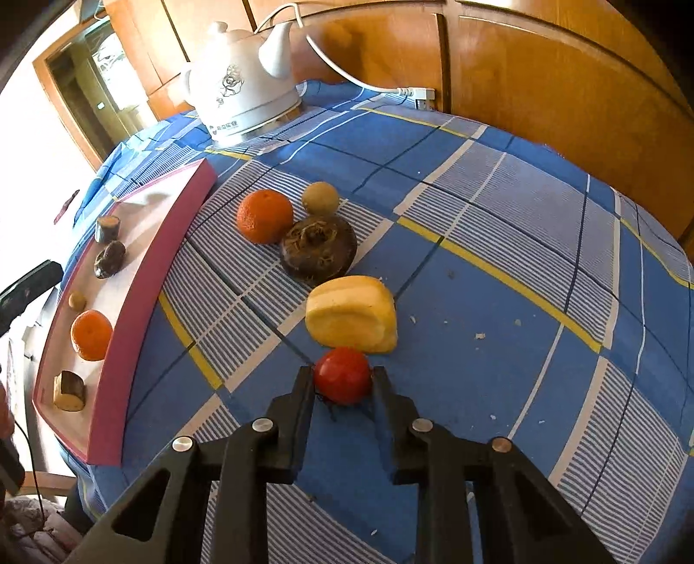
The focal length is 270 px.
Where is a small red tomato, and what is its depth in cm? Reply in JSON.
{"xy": [342, 375], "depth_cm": 11.0}
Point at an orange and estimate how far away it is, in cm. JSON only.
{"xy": [264, 214], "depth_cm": 15.7}
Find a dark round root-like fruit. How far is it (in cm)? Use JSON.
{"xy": [317, 248], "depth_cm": 14.3}
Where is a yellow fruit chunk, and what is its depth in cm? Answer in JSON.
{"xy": [353, 314], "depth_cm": 12.1}
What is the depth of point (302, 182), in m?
0.208
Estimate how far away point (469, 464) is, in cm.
6.2
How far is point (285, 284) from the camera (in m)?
0.162
